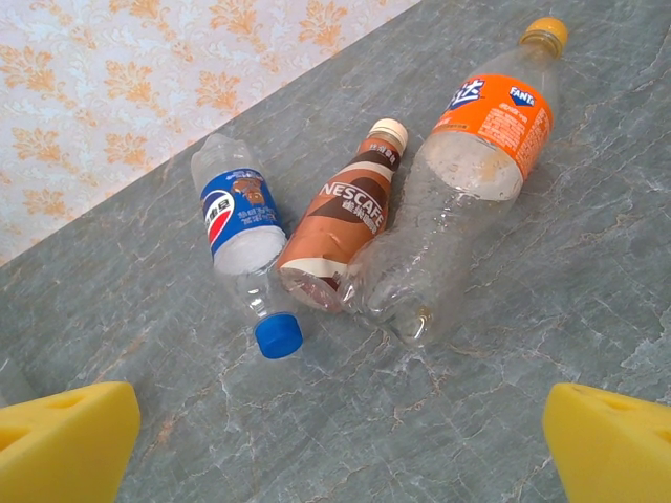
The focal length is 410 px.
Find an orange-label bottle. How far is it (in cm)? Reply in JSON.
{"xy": [499, 109], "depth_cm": 24.7}
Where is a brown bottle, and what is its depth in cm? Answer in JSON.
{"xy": [346, 215], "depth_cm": 27.5}
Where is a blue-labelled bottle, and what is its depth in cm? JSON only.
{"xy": [245, 235], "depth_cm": 31.4}
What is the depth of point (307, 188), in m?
0.387
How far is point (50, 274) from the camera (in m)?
0.517
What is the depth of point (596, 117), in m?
0.293
